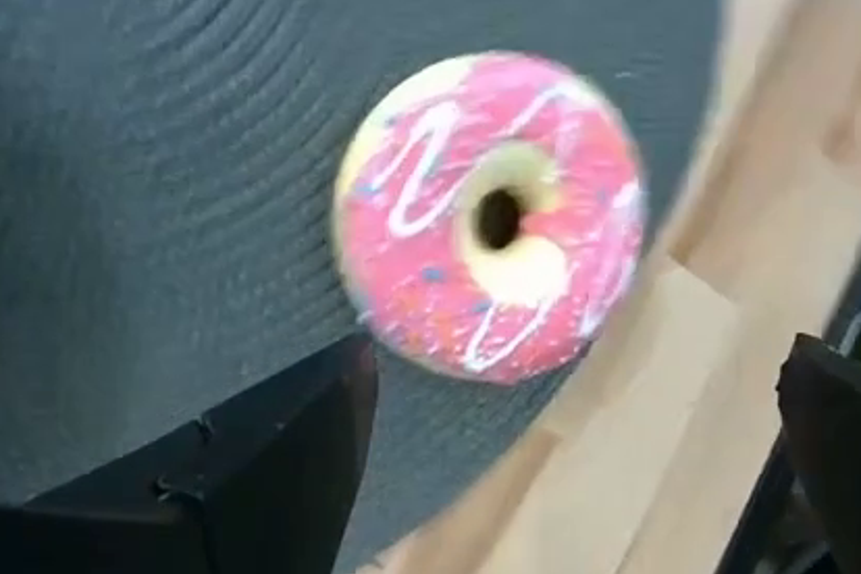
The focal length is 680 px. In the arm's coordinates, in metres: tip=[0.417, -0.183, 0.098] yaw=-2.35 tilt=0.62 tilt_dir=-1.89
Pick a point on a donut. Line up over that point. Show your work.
Donut: pixel (489, 215)
Going straight down, the gripper lands at: (459, 327)
Error right in the picture ≈ 0.009 m
Error up in the picture ≈ 0.025 m
Picture right, in the arm's axes = (cos(yaw), sin(yaw)) = (cos(-2.35), sin(-2.35)) = (-0.703, -0.711)
Picture up, in the arm's axes = (-sin(yaw), cos(yaw)) = (0.711, -0.703)
Move = error right · picture right + error up · picture up = 0.009 · (-0.703, -0.711) + 0.025 · (0.711, -0.703) = (0.011, -0.024) m
New position = tip + move = (0.417, -0.183) + (0.011, -0.024) = (0.428, -0.207) m
Length of the move = √(0.011² + (-0.024)²) = 0.026 m
Lined up already (within 0.02 m)? 0.026 ≥ 0.02, so no
